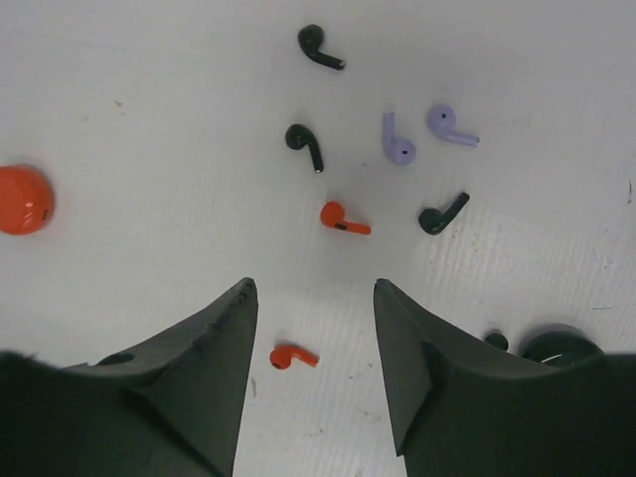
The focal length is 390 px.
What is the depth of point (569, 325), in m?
0.234
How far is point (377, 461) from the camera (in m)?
0.271
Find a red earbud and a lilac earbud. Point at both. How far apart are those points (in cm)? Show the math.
Red earbud: at (281, 357), depth ≈ 26.3 cm
Lilac earbud: at (440, 116), depth ≈ 22.4 cm
Difference across the image ≈ 17.9 cm
Depth difference = 26.3 − 22.4 = 3.9 cm
Straight-line distance = √(difference across the image² + depth difference²) = √(17.9² + 3.9²) = 18.3 cm
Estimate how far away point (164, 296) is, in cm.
27.8
